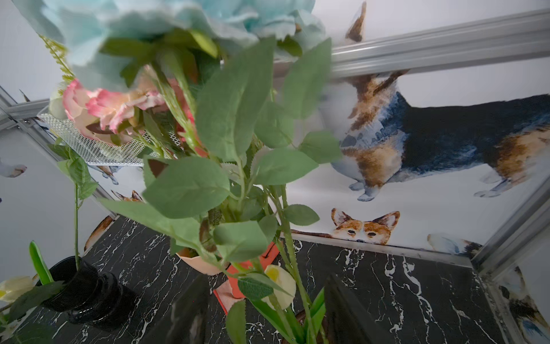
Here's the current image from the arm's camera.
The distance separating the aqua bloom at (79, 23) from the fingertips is 0.115m.
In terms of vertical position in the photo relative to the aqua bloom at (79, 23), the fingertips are further down.
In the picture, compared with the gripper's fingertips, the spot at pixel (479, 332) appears lower.
